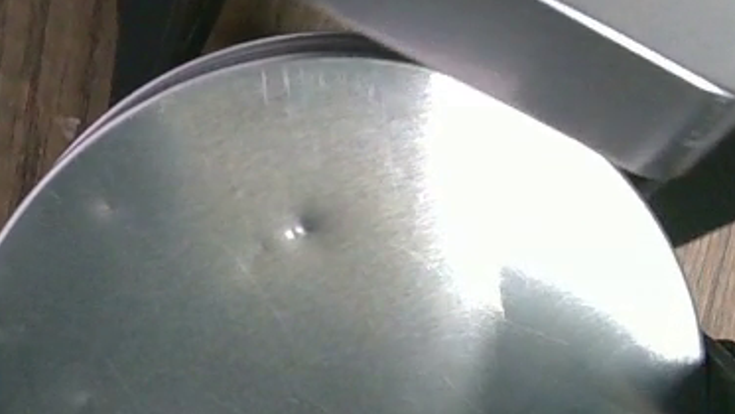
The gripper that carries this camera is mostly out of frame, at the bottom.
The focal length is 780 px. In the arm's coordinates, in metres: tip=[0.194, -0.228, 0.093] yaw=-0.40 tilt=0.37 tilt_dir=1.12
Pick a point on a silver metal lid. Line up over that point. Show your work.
Silver metal lid: pixel (328, 318)
Going straight down, the gripper lands at: (334, 394)
Offset right in the image ≈ -0.001 m
Offset up in the image ≈ 0.015 m
Image right, in the arm's axes = (cos(yaw), sin(yaw)) = (cos(-0.40), sin(-0.40)) = (0.921, -0.389)
Image up, in the arm's axes = (-sin(yaw), cos(yaw)) = (0.389, 0.921)
Move = offset right × image right + offset up × image up = -0.001 × (0.921, -0.389) + 0.015 × (0.389, 0.921) = (0.005, 0.014) m
New position = tip + move = (0.194, -0.228) + (0.005, 0.014) = (0.199, -0.214) m
Distance to move = √(0.005² + 0.014²) = 0.015 m
Lined up before moving (within 0.02 m)? 0.015 < 0.02, so yes
